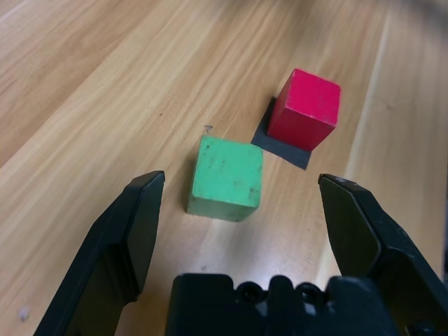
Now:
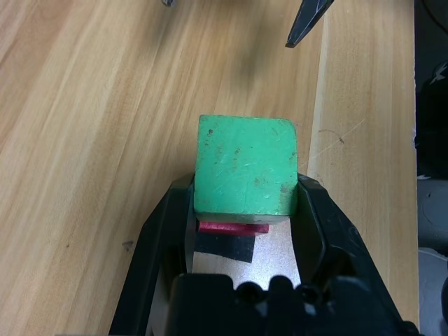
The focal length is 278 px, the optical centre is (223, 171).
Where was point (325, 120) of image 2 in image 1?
[377, 90]
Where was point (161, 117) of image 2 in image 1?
[246, 50]
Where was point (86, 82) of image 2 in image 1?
[192, 10]
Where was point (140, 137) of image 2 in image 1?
[227, 58]
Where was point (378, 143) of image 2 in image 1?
[420, 119]
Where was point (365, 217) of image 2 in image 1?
[403, 168]
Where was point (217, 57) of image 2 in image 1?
[297, 23]
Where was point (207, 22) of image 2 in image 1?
out of view
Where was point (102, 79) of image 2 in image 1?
[205, 12]
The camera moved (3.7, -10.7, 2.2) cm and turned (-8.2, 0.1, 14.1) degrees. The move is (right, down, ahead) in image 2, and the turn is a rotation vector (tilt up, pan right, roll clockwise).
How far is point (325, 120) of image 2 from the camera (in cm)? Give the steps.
Match in image 1: (377, 90)
Lens distortion: small
Corrected for the turn = (377, 90) rotated by (8.2, -0.1, -14.1) degrees = (355, 7)
Disparity in y = 7 - 120 = -113 px
Pixels from centre = 7 - 171 = -164 px
Depth = (focal length × move down - pixels from centre × move ahead) / disparity = (278 × (-10.7) - (-164) × 2.2) / (-113) = (-2974.6 - (-360.8)) / (-113) = -2613.8 / (-113) = 23.1 cm
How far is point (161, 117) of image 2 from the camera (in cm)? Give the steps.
Match in image 1: (246, 50)
Lens distortion: small
Corrected for the turn = (246, 50) rotated by (8.2, -0.1, -14.1) degrees = (210, -3)
Disparity in y = -3 - 117 = -120 px
Pixels from centre = -3 - 171 = -174 px
Depth = (focal length × move down - pixels from centre × move ahead) / disparity = (278 × (-10.7) - (-174) × 2.2) / (-120) = (-2974.6 - (-382.8)) / (-120) = -2591.8 / (-120) = 21.6 cm
